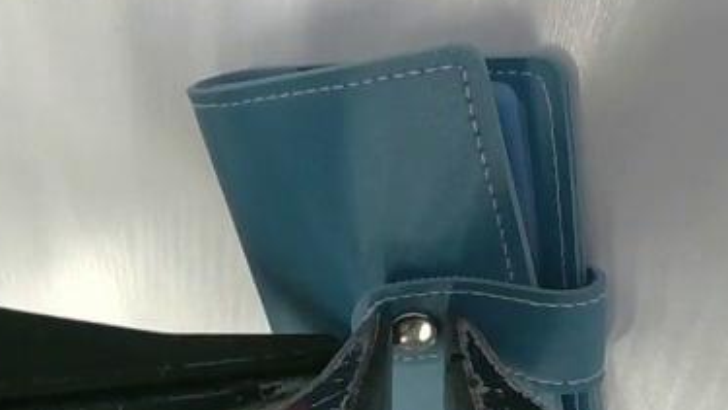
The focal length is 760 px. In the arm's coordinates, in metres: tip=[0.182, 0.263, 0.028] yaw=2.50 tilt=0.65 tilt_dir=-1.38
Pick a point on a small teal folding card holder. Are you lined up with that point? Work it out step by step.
Small teal folding card holder: pixel (404, 183)
Where the gripper would land if it went straight down: (422, 326)
Offset right in the picture ≈ -0.006 m
Offset up in the picture ≈ 0.028 m
Picture right, in the arm's axes = (cos(yaw), sin(yaw)) = (cos(2.50), sin(2.50)) = (-0.801, 0.598)
Picture up, in the arm's axes = (-sin(yaw), cos(yaw)) = (-0.598, -0.801)
Move = offset right × picture right + offset up × picture up = -0.006 × (-0.801, 0.598) + 0.028 × (-0.598, -0.801) = (-0.012, -0.026) m
Target = tip + move = (0.182, 0.263) + (-0.012, -0.026) = (0.170, 0.237) m
Distance to move = √((-0.012)² + (-0.026)²) = 0.029 m
Lined up (within 0.02 m)? 0.029 ≥ 0.02, so no
